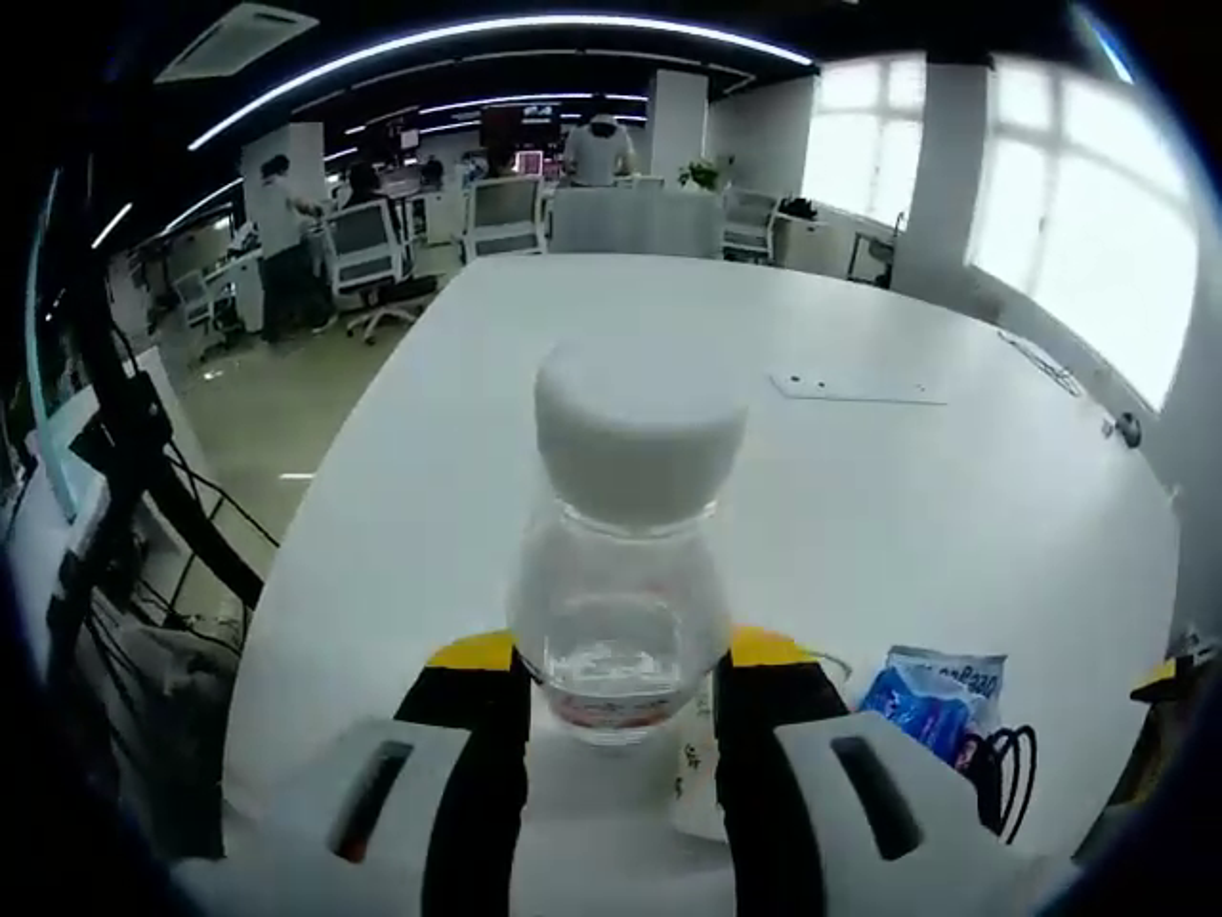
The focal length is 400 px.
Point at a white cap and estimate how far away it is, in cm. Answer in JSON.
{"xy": [638, 419], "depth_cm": 4.9}
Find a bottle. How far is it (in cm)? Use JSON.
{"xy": [617, 600], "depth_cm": 7.2}
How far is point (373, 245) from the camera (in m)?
1.812
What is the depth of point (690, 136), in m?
4.071
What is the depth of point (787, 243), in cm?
268.0
